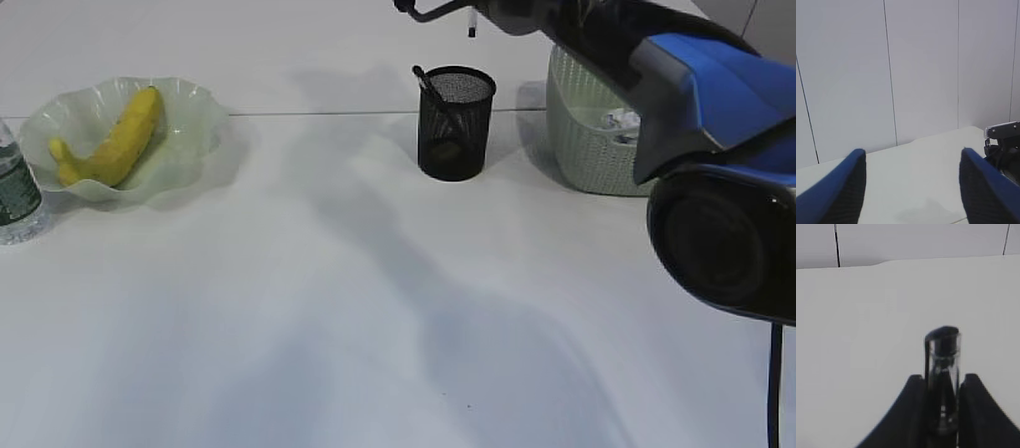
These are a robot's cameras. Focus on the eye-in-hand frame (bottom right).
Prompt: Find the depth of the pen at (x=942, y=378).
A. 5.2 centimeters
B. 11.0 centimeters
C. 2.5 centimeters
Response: B

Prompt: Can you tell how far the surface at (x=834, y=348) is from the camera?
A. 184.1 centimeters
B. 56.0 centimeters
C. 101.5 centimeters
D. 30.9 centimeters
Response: B

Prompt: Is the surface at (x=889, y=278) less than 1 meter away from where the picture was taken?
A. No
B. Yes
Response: B

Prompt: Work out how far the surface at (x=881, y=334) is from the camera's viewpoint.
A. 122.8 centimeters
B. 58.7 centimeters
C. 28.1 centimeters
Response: B

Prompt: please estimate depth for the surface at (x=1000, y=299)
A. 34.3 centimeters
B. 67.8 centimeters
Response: B

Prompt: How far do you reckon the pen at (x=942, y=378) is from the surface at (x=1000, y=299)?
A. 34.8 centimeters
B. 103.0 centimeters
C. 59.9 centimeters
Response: C

